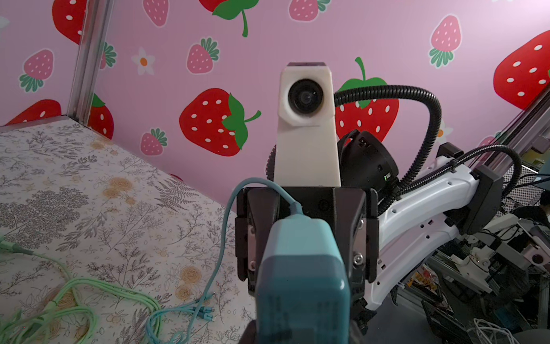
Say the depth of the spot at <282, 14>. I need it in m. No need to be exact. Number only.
0.62
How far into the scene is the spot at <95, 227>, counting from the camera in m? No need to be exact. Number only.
0.52
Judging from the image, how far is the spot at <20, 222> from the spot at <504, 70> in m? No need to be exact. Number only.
0.98
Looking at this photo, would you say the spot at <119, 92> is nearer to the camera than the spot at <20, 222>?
No.
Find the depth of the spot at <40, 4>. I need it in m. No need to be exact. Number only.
0.59
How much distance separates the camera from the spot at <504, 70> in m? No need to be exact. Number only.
0.57
